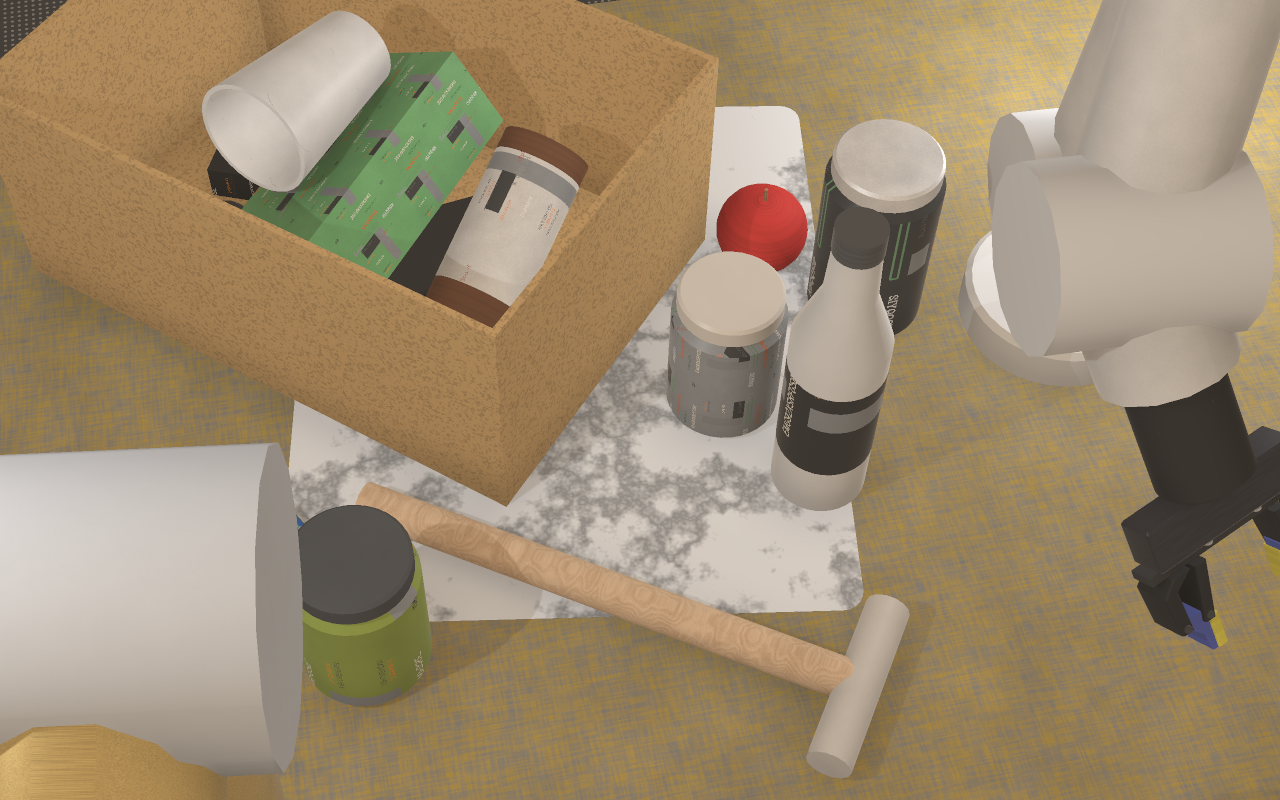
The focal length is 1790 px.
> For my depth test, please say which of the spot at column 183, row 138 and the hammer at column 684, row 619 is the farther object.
spot at column 183, row 138
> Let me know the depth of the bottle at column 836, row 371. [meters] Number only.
1.010
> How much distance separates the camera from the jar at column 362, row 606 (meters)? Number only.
0.951
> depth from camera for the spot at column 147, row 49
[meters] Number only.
1.224
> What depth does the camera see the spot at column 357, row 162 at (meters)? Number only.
1.118
